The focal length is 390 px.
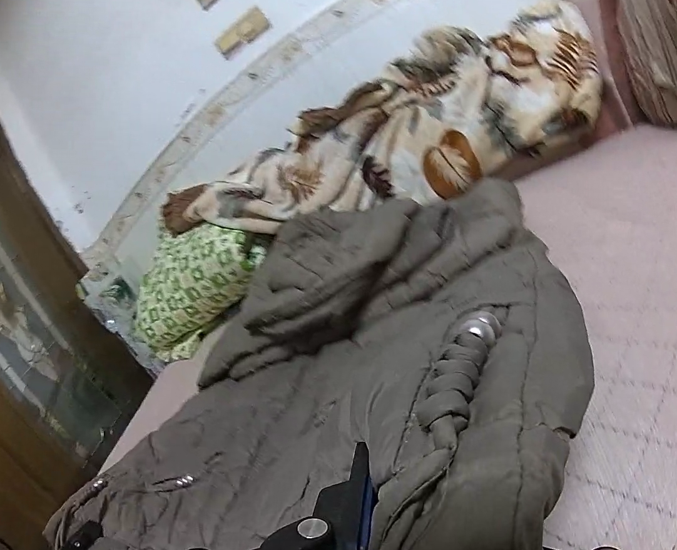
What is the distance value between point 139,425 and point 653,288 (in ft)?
3.237

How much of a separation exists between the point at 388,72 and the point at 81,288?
1.217m

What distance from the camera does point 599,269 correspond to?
276 mm

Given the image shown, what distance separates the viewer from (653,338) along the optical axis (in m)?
0.179

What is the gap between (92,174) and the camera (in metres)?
1.286

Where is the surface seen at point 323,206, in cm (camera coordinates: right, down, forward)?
(-3.4, -14.1, 79.1)

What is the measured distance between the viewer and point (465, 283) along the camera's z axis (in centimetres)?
32.6

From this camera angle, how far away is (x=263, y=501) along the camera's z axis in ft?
0.767

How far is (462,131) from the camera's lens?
2.128 ft

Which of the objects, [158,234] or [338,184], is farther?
[158,234]

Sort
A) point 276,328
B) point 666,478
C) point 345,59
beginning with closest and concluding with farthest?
point 666,478, point 276,328, point 345,59

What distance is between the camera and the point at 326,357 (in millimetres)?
391

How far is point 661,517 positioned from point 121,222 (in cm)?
163.1

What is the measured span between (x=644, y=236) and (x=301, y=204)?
2.140ft

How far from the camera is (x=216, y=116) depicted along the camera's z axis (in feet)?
3.596

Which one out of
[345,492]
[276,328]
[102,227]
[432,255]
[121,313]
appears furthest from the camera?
[102,227]

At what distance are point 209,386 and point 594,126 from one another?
791 millimetres

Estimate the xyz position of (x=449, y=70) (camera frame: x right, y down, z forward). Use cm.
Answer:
(23.2, -48.9, 78.2)

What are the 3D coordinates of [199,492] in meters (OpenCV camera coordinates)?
(-0.135, 0.188, 0.295)

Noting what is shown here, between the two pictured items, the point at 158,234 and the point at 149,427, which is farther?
the point at 158,234

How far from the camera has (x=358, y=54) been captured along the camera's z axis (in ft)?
3.057

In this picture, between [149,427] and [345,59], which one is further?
[345,59]

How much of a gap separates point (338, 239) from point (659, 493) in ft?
1.452
